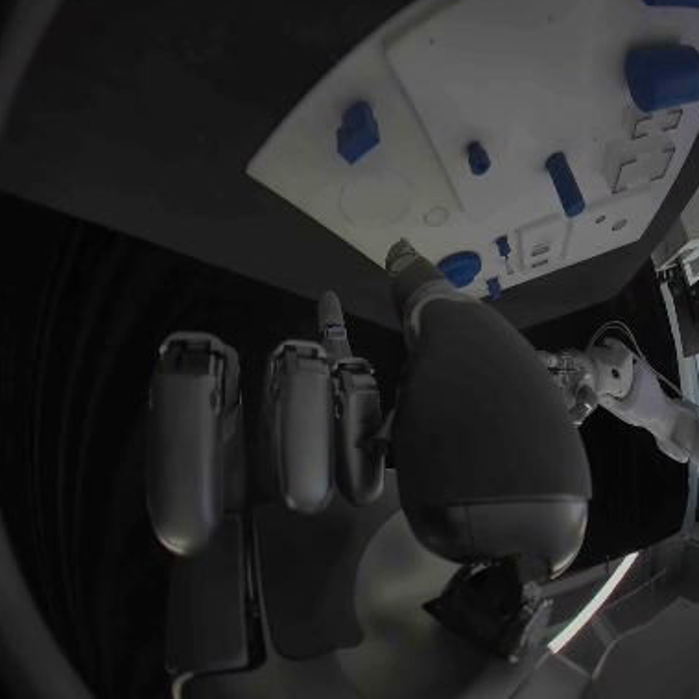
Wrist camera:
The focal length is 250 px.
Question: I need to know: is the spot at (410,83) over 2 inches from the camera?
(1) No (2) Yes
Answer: 2

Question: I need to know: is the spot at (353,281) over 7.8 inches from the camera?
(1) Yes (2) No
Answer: 1

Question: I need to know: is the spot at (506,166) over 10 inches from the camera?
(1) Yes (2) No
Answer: 2

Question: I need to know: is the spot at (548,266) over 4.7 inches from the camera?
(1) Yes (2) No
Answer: 1

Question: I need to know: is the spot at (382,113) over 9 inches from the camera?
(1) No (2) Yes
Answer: 1

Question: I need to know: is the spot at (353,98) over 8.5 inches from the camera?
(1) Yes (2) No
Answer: 2

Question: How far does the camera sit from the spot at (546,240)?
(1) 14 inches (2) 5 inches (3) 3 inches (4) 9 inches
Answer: 4

